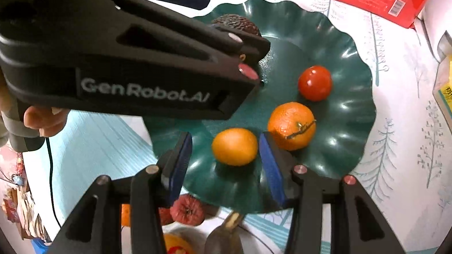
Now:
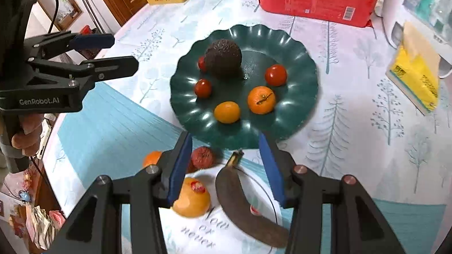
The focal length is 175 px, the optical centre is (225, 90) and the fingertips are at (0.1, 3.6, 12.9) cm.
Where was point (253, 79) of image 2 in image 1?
[278, 85]
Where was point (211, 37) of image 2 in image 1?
[216, 12]
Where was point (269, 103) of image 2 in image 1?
[306, 137]
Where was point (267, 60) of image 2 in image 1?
[298, 55]
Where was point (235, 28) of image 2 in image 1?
[251, 2]
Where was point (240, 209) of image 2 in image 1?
out of view
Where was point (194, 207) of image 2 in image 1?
out of view
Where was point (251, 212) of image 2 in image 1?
out of view
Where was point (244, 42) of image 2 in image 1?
[265, 24]
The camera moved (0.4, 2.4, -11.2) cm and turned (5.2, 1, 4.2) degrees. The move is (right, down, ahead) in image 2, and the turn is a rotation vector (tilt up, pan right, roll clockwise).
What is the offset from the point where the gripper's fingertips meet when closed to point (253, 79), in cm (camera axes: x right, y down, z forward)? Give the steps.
Same point in image 1: (278, 85)
Lens distortion: small
Corrected for the turn = (278, 85) rotated by (-5.2, -1, -4.2) degrees = (275, 97)
Shift in x = 275 - 253 = 22 px
Pixels from centre = 275 - 225 = 50 px
Depth = (focal length · move right - pixels from centre · move ahead) / shift = (175 · 0.4 - 50 · (-11.2)) / 22 = (70 - (-560)) / 22 = 630 / 22 = 28.6 cm
Right of the camera = (x - centre x) · depth / focal length = (253 - 225) · 28.6 / 175 = 4.6 cm
Down from the camera = (y - centre y) · depth / focal length = (79 - 90) · 28.6 / 175 = -1.8 cm
Offset = (right, down, depth) - fingertips = (4.6, -1.8, 28.6) - (0.1, 3.6, 12.9) = (4.5, -5.4, 15.7) cm
Would closing now pinch that exact spot? no
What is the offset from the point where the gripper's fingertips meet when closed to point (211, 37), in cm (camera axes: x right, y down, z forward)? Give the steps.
Same point in image 1: (216, 12)
Lens distortion: small
Corrected for the turn = (216, 12) rotated by (-5.2, -1, -4.2) degrees = (208, 31)
Shift in y = 31 - 37 = -6 px, too small to triangulate
Depth ≈ 33.7 cm
Right of the camera ≈ -2.8 cm
Down from the camera ≈ -10.4 cm
Offset = (right, down, depth) - fingertips = (-2.8, -10.4, 33.7) - (0.1, 3.6, 12.9) = (-2.9, -14.0, 20.8) cm
Would closing now pinch that exact spot? no
